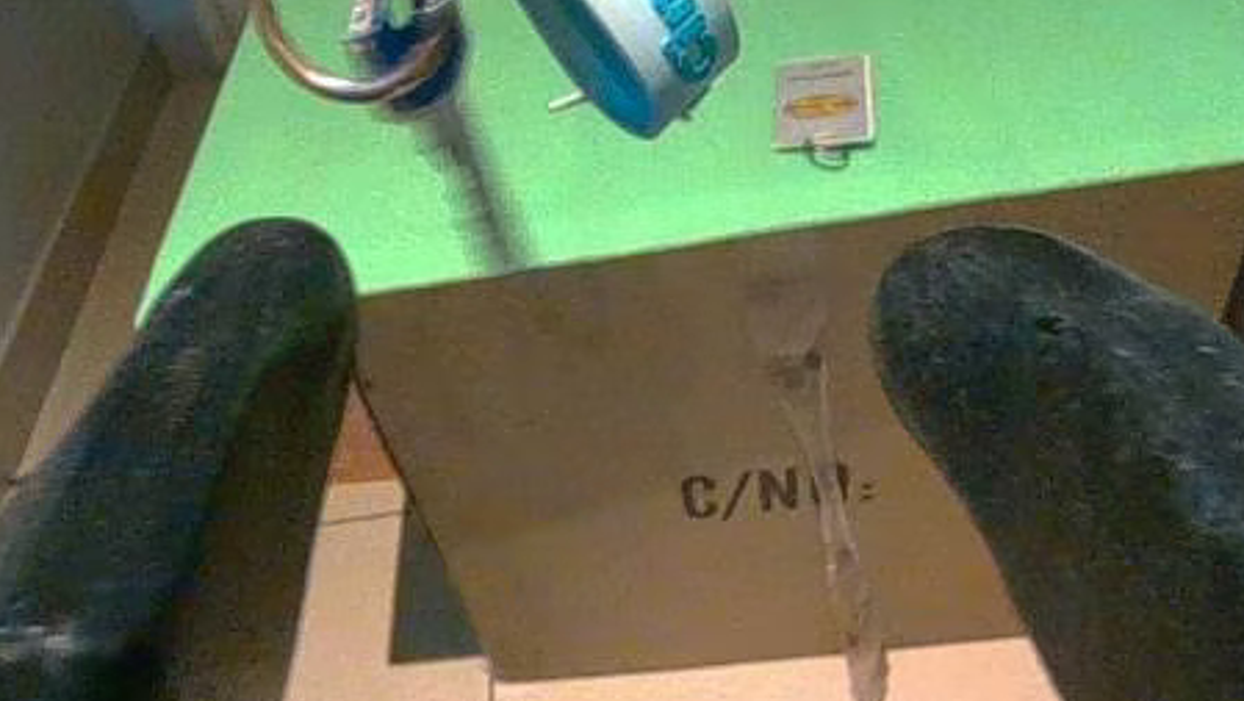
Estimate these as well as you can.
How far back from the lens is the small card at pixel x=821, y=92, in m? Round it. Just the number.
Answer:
0.60
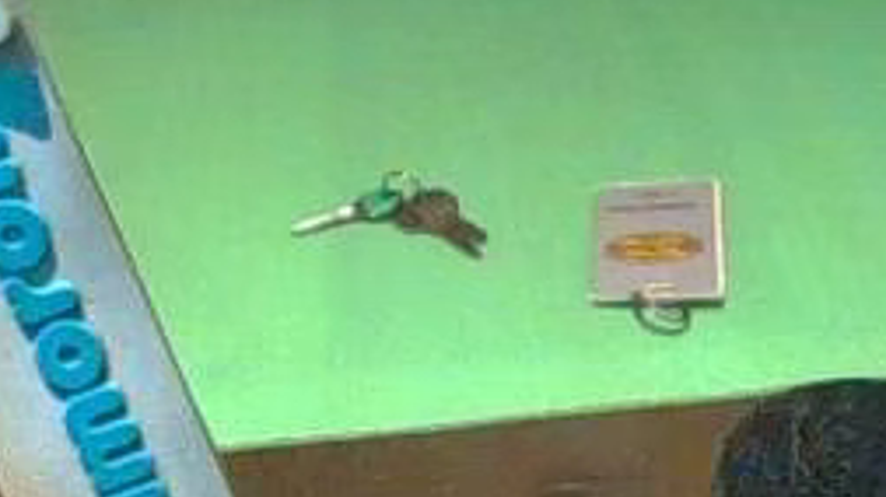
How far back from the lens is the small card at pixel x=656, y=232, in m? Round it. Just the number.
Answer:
0.57
